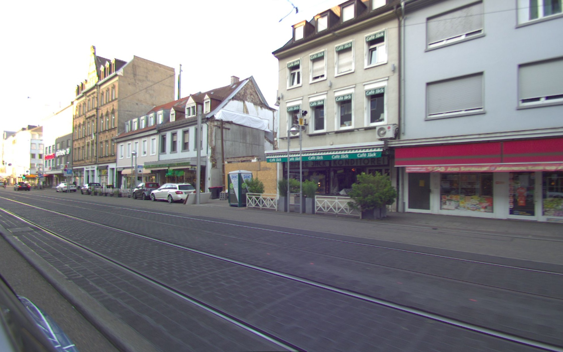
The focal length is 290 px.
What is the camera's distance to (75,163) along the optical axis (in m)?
53.8

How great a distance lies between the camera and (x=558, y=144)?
10360 millimetres

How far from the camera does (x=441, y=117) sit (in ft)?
46.4

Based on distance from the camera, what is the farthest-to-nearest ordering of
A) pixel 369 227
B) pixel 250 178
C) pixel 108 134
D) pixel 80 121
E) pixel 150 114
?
pixel 80 121
pixel 108 134
pixel 150 114
pixel 250 178
pixel 369 227

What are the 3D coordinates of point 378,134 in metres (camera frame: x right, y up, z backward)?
(5.45, 2.12, -15.65)

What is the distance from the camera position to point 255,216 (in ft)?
46.2

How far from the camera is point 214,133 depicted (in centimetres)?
2689

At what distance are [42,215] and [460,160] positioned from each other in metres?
17.7

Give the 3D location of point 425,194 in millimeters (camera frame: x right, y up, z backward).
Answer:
(7378, -946, -14519)

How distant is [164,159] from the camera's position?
32060 millimetres

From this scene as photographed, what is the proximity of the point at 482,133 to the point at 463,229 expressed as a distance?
4.25m

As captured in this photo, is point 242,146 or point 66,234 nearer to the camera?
point 66,234

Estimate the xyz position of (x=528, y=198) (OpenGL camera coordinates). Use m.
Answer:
(10.26, -0.92, -11.92)

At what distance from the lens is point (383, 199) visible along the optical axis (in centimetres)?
1220

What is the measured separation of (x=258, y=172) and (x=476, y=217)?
14.1 meters

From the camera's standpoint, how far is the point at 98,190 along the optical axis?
35.5 metres

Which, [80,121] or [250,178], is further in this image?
[80,121]

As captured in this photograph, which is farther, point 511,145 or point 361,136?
point 361,136

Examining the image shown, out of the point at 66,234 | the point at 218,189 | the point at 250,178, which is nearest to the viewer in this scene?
the point at 66,234

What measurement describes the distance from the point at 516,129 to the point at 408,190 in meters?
5.03

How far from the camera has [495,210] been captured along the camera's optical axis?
41.4 feet

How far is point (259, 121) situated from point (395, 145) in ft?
62.5

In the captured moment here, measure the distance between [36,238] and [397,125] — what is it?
50.5 ft
